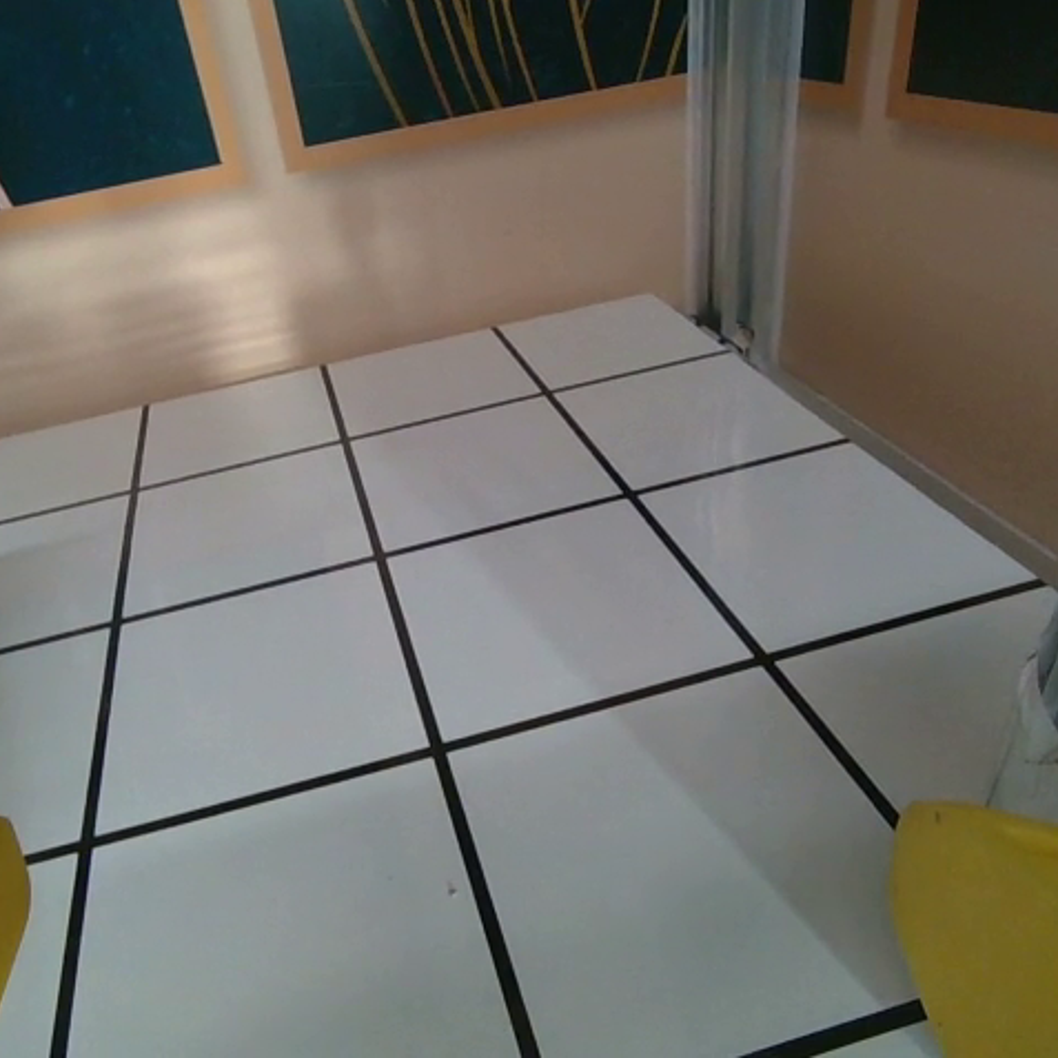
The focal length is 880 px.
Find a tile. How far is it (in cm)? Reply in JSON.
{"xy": [307, 926], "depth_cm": 20.9}
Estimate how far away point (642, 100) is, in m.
0.47
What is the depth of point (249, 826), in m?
0.24
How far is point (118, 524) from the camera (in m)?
0.38
